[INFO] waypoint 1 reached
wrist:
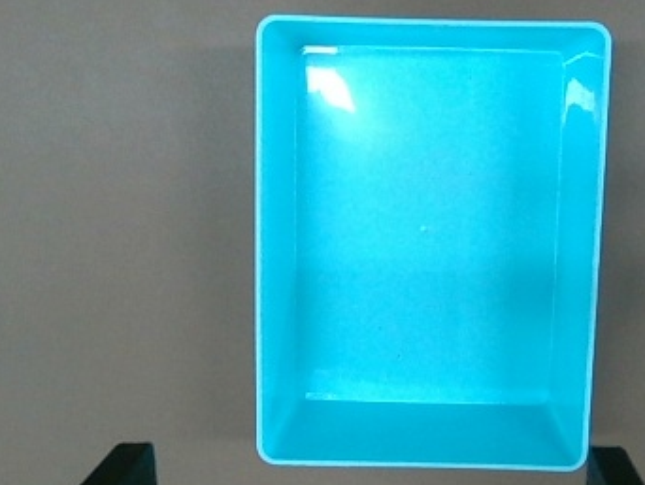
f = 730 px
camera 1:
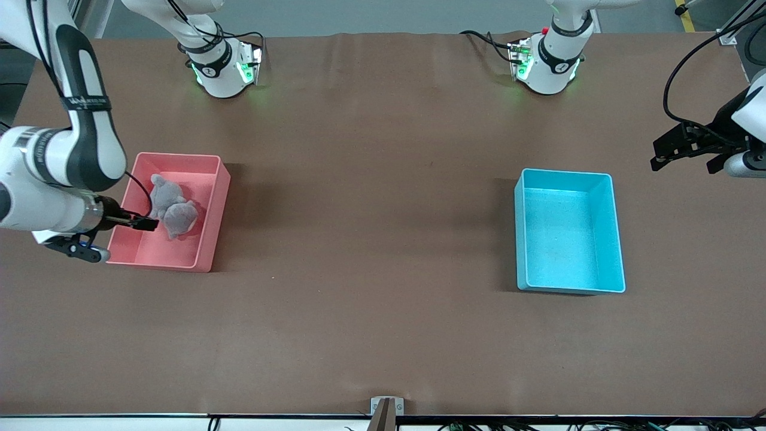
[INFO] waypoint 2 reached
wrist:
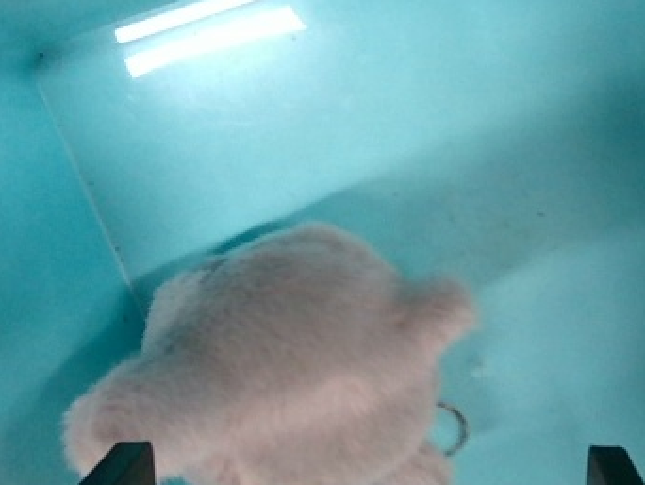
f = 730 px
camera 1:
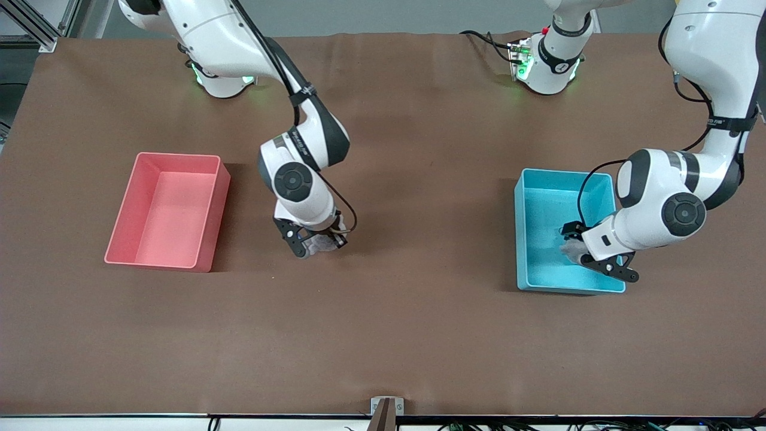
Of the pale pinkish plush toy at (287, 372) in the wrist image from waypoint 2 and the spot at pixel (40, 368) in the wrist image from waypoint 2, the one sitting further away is the spot at pixel (40, 368) in the wrist image from waypoint 2.
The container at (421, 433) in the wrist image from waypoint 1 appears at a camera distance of 23.1in.
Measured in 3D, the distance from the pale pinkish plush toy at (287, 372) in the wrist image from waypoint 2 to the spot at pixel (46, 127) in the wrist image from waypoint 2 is 4.7in.
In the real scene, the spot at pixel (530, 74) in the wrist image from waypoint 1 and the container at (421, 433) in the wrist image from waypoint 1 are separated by 12.0in, point to point.
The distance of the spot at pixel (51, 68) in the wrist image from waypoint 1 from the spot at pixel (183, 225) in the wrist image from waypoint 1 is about 6.5in.
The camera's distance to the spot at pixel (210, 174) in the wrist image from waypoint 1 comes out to 24.5in.
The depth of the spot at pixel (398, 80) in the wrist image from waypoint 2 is 9.2in.
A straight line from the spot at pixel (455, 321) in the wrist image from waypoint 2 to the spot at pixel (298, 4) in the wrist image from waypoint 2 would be 4.3in long.
